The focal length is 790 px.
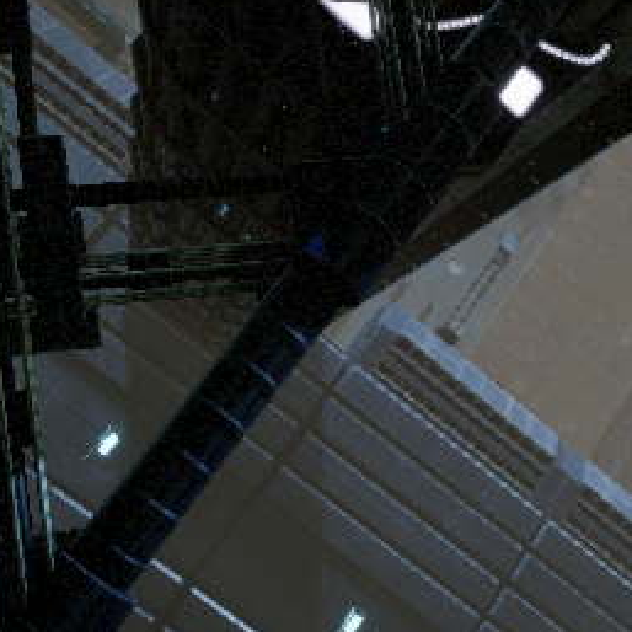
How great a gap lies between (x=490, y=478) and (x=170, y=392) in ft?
25.0

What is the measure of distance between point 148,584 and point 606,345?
2119 inches

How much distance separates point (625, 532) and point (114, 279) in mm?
18086

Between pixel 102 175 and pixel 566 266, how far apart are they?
52.4 metres

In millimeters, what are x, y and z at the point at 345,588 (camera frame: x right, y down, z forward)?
(657, 6134, 17041)

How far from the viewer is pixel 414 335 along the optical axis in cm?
1902

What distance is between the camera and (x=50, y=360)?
16426 mm

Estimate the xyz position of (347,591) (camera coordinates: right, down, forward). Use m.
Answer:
(0.71, 6.19, 17.04)

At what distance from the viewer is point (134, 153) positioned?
438 inches

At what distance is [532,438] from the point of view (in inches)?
753

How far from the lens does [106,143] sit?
1780 cm

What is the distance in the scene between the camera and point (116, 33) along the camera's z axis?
69.2 ft

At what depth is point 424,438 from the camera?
17.9m

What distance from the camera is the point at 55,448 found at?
52.9ft

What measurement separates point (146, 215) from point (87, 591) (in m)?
9.72

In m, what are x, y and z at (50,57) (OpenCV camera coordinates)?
(-5.83, -5.57, 17.88)

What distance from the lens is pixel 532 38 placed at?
14.1ft
